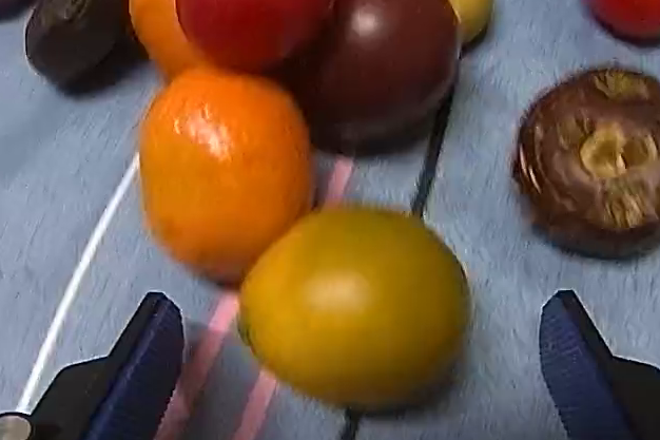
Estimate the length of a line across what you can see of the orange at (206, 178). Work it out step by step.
Actual size ≈ 3.9 cm
Edges: (152, 232), (289, 97)
Apparent size = sqrt((289 - 152)^2 + (232 - 97)^2) = 192 px
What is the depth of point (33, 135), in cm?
16.9
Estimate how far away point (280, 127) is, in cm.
12.1
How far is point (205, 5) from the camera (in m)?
0.12
